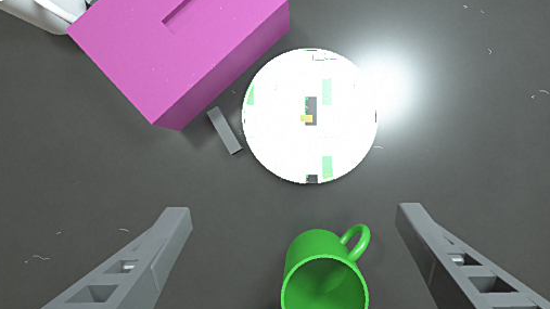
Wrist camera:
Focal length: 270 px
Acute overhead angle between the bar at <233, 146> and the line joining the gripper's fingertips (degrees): 61
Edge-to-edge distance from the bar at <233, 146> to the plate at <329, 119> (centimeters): 1.0
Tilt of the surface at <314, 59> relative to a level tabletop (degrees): 30
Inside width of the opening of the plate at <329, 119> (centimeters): 17.6
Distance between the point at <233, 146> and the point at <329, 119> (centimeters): 13.3
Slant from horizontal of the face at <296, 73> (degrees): 1
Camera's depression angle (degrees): 85
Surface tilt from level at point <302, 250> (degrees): 90
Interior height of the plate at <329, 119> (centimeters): 1.1
